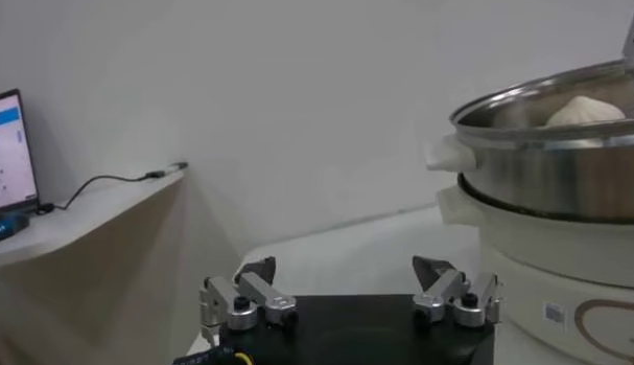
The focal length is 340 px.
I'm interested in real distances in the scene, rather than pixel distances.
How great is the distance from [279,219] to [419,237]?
1.003 ft

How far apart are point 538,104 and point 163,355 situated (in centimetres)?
101.6

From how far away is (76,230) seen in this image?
1.525ft

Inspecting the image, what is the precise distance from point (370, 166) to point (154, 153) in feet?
1.51

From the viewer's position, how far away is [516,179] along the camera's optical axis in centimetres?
27.5

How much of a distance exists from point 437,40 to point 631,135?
0.46 metres

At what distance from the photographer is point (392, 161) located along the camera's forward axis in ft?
2.25

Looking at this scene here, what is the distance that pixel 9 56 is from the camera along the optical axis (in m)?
0.72

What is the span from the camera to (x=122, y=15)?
26.11 inches

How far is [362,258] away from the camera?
0.59m

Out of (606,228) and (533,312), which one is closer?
(606,228)

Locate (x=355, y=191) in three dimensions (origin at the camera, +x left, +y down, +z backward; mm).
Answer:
(-81, 19, -715)

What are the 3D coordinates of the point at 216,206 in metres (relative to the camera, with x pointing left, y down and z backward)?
(0.220, 0.053, -0.763)

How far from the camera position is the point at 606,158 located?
218 millimetres

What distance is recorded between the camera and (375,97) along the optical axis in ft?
2.13

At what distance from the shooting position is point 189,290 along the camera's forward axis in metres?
0.84

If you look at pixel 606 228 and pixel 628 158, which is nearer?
pixel 628 158

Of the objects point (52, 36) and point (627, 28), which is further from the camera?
point (52, 36)

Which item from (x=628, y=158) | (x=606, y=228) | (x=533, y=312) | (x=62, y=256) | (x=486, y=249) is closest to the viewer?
(x=628, y=158)

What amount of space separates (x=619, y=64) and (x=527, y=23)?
9.05 inches

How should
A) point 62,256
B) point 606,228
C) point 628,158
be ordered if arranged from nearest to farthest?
point 628,158 < point 606,228 < point 62,256

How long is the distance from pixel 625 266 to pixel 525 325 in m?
0.12

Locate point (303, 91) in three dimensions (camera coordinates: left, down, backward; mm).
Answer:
(26, -175, -664)
